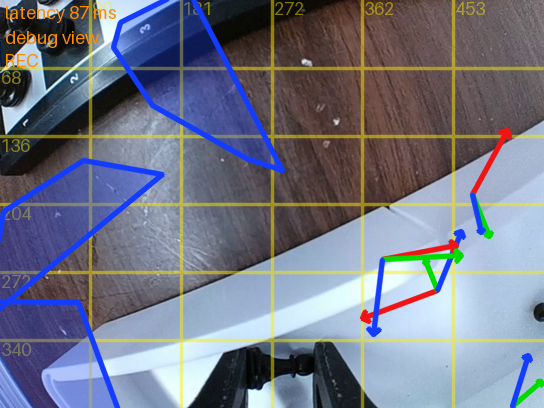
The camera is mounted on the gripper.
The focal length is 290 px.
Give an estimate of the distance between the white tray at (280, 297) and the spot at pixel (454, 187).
Best guess: 5.5 cm.
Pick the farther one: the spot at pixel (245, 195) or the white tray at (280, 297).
The spot at pixel (245, 195), I'd say.
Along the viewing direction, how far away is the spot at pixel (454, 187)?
7.0 cm, roughly.
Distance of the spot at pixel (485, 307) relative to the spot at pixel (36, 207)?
It's about 19.8 cm.
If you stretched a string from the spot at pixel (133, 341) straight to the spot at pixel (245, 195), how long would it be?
Somewhere around 5.7 cm.
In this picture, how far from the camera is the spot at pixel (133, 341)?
Depth: 6.7 cm.
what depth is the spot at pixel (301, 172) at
Roughly 9.0 cm.
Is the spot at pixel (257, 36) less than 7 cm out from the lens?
no
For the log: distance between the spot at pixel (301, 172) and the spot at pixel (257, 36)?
Straight line: 4.9 cm.
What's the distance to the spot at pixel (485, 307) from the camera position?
Depth: 8.5 cm.
